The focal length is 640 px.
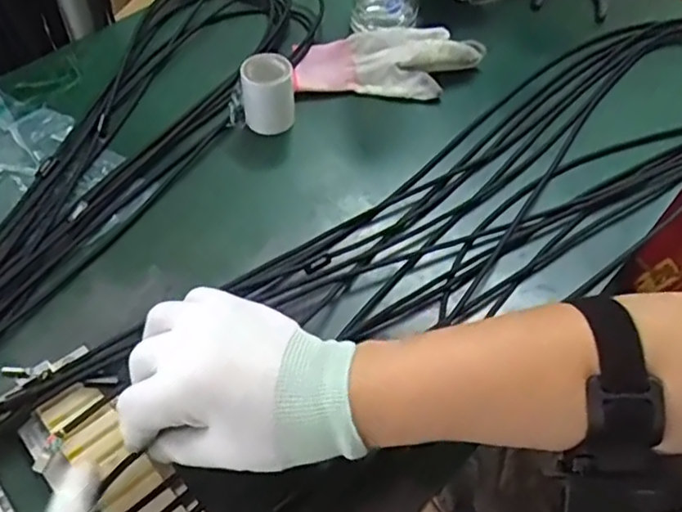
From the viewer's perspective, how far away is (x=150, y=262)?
45.4cm

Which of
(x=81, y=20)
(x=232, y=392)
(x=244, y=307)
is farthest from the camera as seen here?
(x=81, y=20)

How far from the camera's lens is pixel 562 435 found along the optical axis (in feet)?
1.036

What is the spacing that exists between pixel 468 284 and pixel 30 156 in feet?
1.153

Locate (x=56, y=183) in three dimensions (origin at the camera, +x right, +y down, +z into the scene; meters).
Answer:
(-0.217, -0.055, 0.486)

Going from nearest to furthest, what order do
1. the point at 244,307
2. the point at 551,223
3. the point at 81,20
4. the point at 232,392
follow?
the point at 232,392 → the point at 244,307 → the point at 551,223 → the point at 81,20

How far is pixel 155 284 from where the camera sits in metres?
0.442

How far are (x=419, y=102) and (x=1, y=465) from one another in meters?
0.420

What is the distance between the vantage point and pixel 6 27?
0.588m

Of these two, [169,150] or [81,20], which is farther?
[81,20]

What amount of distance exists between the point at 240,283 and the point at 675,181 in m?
0.342

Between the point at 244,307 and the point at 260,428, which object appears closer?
the point at 260,428

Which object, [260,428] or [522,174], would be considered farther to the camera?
[522,174]

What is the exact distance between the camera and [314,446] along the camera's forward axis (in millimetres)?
302

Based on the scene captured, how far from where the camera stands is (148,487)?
0.345m

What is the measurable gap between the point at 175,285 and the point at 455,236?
8.07 inches

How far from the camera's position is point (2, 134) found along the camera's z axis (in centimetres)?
51.3

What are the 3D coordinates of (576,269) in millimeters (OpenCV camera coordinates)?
(165, 9, 449)

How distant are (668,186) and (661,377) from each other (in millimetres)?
239

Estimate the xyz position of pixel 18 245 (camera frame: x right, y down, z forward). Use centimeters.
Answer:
(-22.5, -0.7, 44.5)

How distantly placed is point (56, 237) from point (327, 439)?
26.8 centimetres

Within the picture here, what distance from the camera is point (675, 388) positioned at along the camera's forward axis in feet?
1.003

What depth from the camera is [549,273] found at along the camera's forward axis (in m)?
0.447
